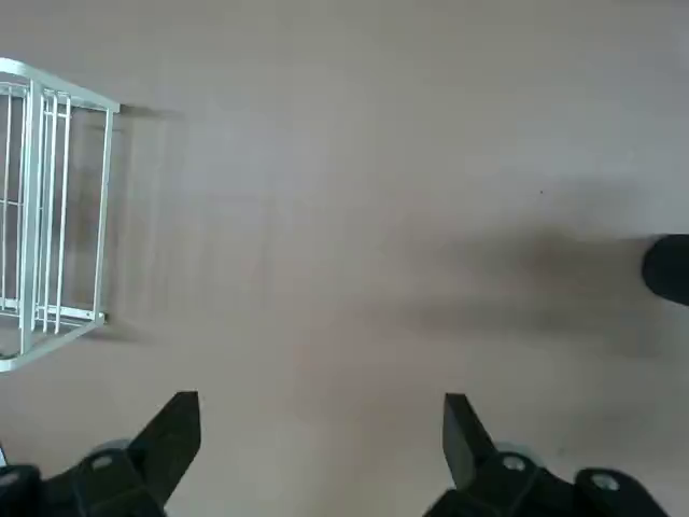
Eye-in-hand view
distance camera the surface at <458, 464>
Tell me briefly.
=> I'd say 12.0 cm.
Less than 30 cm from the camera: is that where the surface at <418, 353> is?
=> no
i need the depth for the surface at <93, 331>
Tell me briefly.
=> Depth: 61.5 cm.
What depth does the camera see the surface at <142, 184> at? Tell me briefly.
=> Roughly 58.5 cm.
